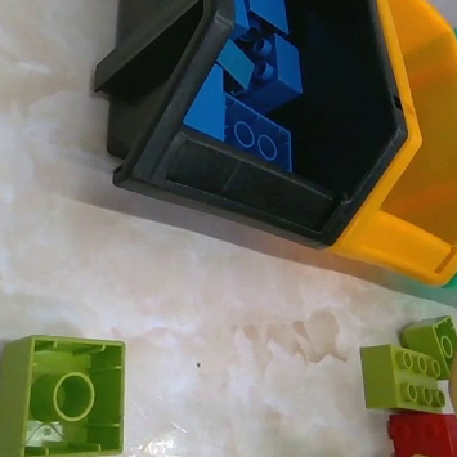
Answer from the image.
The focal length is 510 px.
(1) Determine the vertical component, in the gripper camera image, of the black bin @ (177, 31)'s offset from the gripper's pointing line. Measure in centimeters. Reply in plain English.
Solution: Looks like 4cm up.
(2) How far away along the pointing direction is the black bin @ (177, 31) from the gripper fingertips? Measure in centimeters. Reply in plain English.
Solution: About 11cm along the axis.
